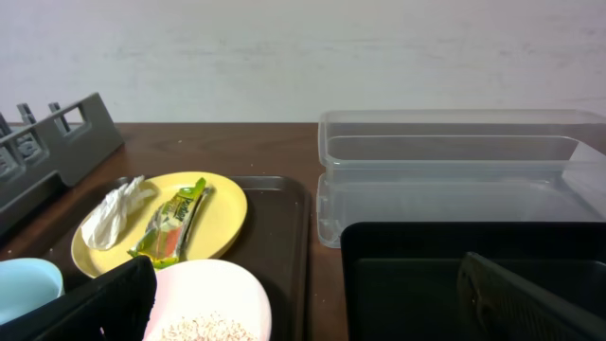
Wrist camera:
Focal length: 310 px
Suppose the light blue bowl at (30,275) gets bumped leftward in the photo. Does that move it toward the centre? No.
Where should a robot be, right or left of the light blue bowl at (30,275), to pull it away from the side edge of the picture it's nearest? Right.
